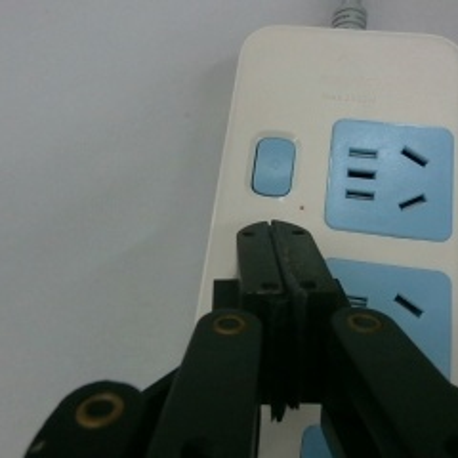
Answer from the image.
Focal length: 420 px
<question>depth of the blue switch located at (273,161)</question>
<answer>121 millimetres.</answer>
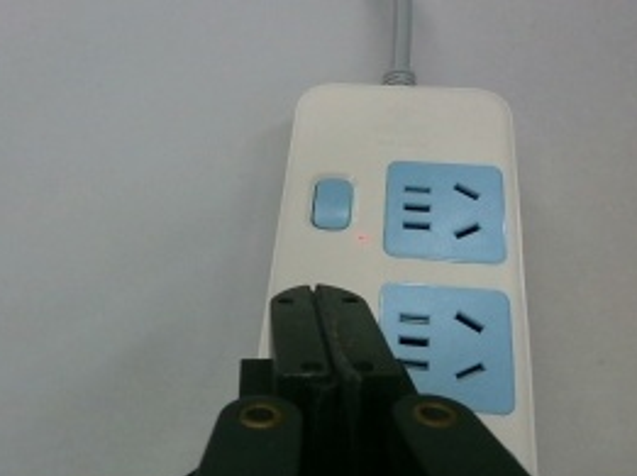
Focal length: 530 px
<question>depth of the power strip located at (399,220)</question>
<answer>155 millimetres.</answer>
